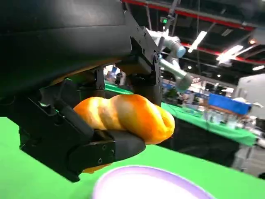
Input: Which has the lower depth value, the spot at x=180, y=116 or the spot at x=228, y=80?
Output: The spot at x=180, y=116
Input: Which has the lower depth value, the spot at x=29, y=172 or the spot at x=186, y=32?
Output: The spot at x=29, y=172
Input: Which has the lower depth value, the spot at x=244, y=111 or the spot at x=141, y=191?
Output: The spot at x=141, y=191
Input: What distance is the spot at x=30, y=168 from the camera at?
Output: 246 millimeters
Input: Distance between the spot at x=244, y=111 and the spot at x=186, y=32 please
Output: 4571 millimeters
